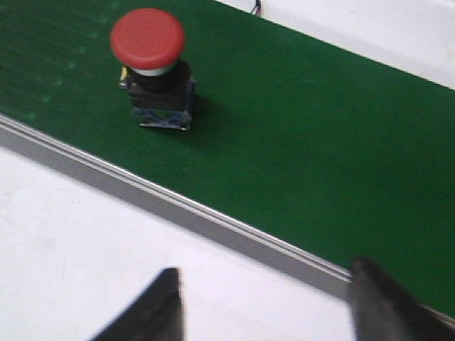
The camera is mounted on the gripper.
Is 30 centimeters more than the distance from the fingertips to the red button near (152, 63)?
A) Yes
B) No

A)

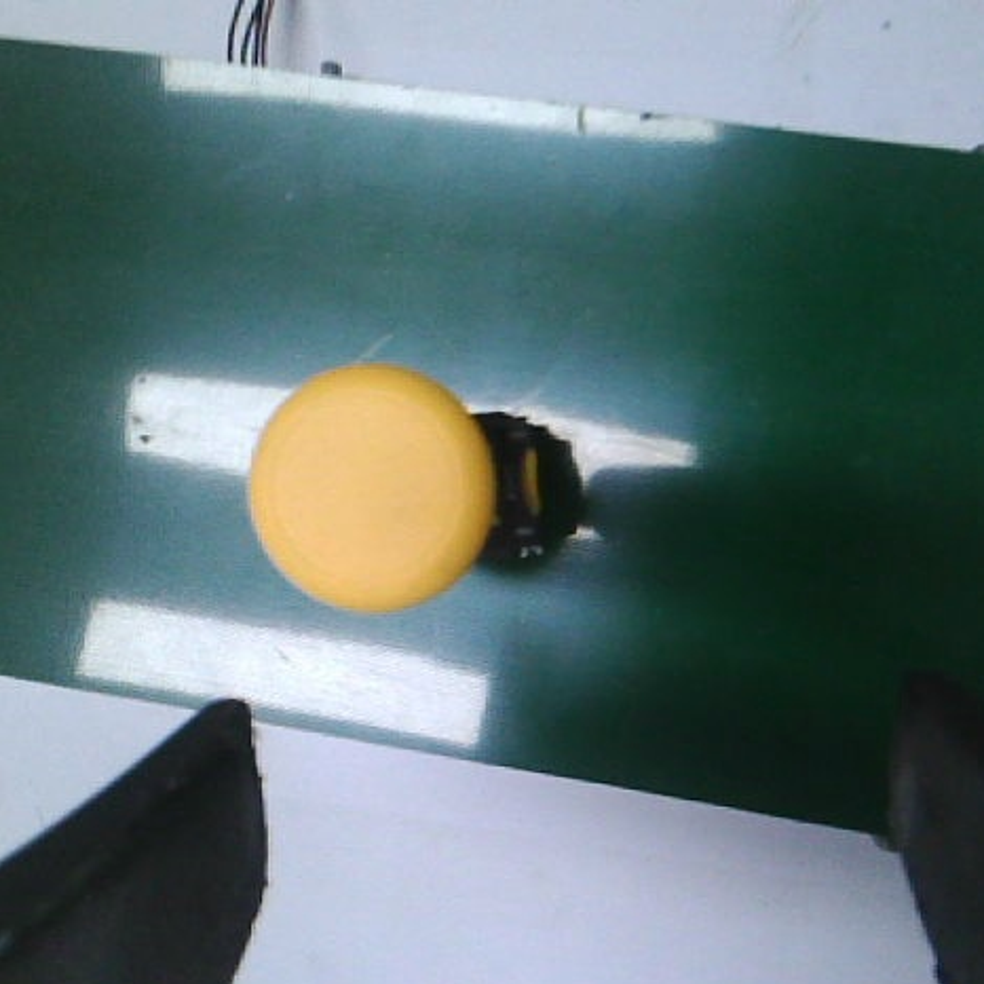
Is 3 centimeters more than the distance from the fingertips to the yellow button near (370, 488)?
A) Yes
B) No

B)

